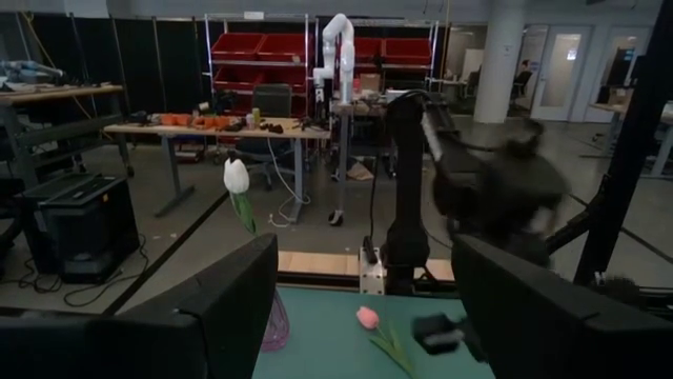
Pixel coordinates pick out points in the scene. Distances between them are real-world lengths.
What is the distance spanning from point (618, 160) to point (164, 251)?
267.3cm

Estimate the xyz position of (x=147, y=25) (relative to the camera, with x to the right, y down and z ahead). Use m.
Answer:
(-2.453, -2.140, 4.330)

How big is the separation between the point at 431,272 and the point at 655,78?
1.738 ft

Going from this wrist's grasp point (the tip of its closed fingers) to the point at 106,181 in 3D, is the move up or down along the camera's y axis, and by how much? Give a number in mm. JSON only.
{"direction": "up", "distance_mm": 94}

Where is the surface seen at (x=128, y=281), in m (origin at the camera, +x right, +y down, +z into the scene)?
(-1.347, 0.570, 2.167)

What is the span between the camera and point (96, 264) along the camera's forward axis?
2.120 m

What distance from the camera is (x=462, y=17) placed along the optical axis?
501.6cm

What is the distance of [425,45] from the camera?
4253 millimetres

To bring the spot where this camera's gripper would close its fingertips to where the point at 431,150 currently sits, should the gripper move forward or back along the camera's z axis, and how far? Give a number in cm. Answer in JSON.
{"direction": "forward", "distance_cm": 36.6}

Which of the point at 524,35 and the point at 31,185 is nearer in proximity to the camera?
the point at 31,185

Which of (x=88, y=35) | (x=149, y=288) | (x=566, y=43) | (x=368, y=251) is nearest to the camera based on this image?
(x=368, y=251)

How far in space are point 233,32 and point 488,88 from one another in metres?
3.792

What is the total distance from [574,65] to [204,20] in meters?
5.357

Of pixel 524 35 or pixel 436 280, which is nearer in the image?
pixel 436 280

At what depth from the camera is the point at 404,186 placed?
2.092 ft

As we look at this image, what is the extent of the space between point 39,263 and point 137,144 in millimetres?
3383

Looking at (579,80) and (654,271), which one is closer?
(654,271)

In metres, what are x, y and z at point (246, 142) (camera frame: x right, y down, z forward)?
(-0.976, -0.529, 3.608)

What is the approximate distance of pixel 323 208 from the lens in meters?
3.301

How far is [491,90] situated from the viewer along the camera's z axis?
17.259 feet

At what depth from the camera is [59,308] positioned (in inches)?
75.21

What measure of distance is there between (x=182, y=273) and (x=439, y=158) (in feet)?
7.392

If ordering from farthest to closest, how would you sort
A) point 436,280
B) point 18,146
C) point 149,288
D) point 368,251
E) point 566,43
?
point 566,43 > point 18,146 > point 149,288 > point 368,251 > point 436,280

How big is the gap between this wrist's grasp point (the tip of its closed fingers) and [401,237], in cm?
56.3

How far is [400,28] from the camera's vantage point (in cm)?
432.7

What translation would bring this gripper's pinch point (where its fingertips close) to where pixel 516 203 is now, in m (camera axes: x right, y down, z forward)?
(0.151, -0.009, 0.197)

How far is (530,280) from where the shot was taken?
0.237ft
